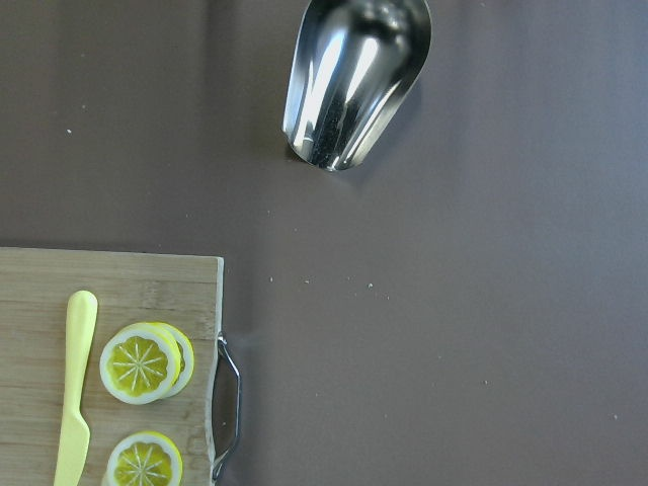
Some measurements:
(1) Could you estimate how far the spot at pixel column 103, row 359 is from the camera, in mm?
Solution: 355 mm.
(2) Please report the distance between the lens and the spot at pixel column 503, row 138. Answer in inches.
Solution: 15.2 in.
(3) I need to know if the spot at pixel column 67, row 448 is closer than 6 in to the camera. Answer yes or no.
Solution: No.
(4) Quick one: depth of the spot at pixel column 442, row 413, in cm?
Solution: 38.1 cm.
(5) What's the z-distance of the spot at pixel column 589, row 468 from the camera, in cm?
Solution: 38.0 cm.
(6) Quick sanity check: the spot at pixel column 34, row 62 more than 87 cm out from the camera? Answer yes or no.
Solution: No.
